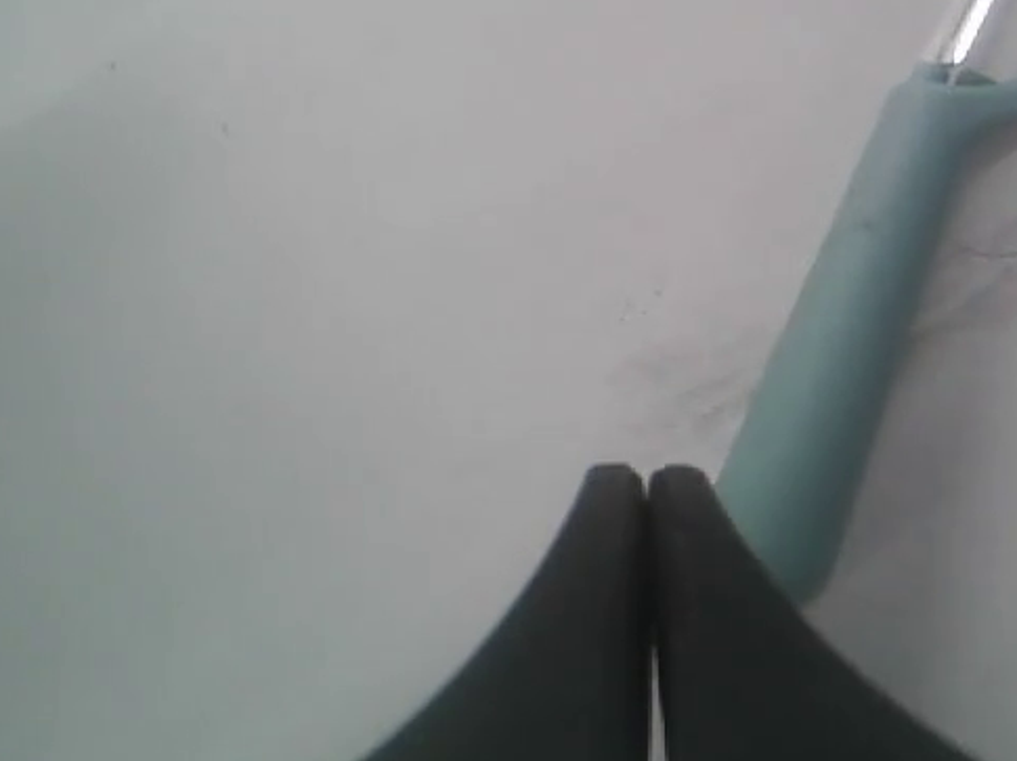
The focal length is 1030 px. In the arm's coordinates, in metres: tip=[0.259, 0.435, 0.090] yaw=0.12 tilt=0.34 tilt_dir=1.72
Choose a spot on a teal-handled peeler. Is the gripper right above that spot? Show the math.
Teal-handled peeler: at (795, 462)
Spot straight below the gripper: (634, 443)
Gap right in the picture: about 0.027 m
Gap up in the picture: about 0.001 m
Picture right, in the arm's axes = (cos(yaw), sin(yaw)) = (cos(0.12), sin(0.12)) = (0.993, 0.120)
Picture up, in the arm's axes = (-sin(yaw), cos(yaw)) = (-0.120, 0.993)
Move = gap right * picture right + gap up * picture up = 0.027 * (0.993, 0.120) + 0.001 * (-0.120, 0.993) = (0.027, 0.004) m
New position = tip + move = (0.259, 0.435) + (0.027, 0.004) = (0.286, 0.439) m
Length of the move = sqrt(0.027^2 + 0.004^2) = 0.027 m
Lined up (within 0.02 m)? 0.027 >= 0.02, so no
